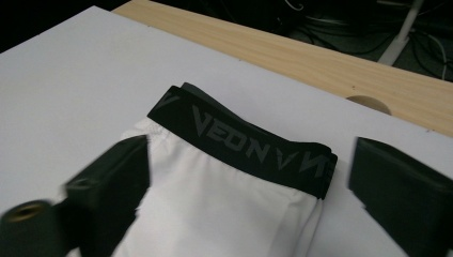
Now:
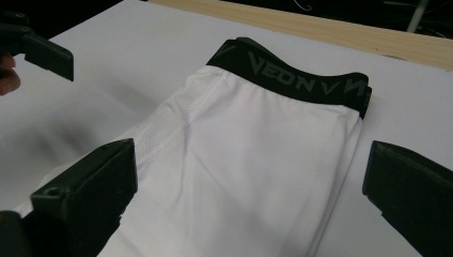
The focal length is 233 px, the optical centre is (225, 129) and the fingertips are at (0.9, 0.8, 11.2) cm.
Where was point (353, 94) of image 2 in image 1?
[309, 175]
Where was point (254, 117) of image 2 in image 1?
[195, 191]
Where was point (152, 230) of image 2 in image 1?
out of view
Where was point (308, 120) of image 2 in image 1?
[255, 203]
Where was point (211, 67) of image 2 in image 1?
[150, 122]
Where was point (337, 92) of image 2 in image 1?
[292, 168]
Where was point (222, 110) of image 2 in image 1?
[159, 179]
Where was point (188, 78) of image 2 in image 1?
[124, 134]
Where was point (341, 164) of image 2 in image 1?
out of view
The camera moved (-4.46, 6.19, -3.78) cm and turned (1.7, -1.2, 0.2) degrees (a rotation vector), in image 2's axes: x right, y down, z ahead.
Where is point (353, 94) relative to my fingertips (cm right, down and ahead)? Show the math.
Match in image 1: (309, 175)
Lens distortion: small
Without the rotation = (309, 175) rotated by (-1.7, 1.2, -0.2) degrees = (315, 182)
Shift in y = 182 - 94 = 88 px
Pixels from centre = 182 - 129 = 53 px
Depth = (focal length * move down - pixels from centre * move ahead) / shift = (233 * 6.19 - 53 * (-3.78)) / 88 = (1442.27 - (-200.34)) / 88 = 1642.61 / 88 = 18.7 cm
Right of the camera = (x - centre x) * depth / focal length = (353 - 225) * 18.7 / 233 = 10.3 cm
Down from the camera = (y - centre y) * depth / focal length = (94 - 129) * 18.7 / 233 = -2.8 cm
From the fingertips = (right, down, depth) - fingertips = (10.3, -2.8, 18.7) - (0.9, 0.8, 11.2) = (9.4, -3.6, 7.5) cm
Would closing now pinch that exact spot? no
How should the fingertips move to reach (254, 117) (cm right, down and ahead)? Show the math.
Match in image 1: (195, 191)
Lens distortion: small
Without the rotation = (195, 191) rotated by (-1.7, 1.2, -0.2) degrees = (200, 198)
Shift in y = 198 - 117 = 81 px
Pixels from centre = 198 - 129 = 69 px
Depth = (focal length * move down - pixels from centre * move ahead) / shift = (233 * 6.19 - 69 * (-3.78)) / 81 = (1442.27 - (-260.82)) / 81 = 1703.09 / 81 = 21.0 cm
Right of the camera = (x - centre x) * depth / focal length = (254 - 225) * 21.0 / 233 = 2.6 cm
Down from the camera = (y - centre y) * depth / focal length = (117 - 129) * 21.0 / 233 = -1.1 cm
From the fingertips = (right, down, depth) - fingertips = (2.6, -1.1, 21.0) - (0.9, 0.8, 11.2) = (1.7, -1.9, 9.8) cm
Would closing now pinch that exact spot? no
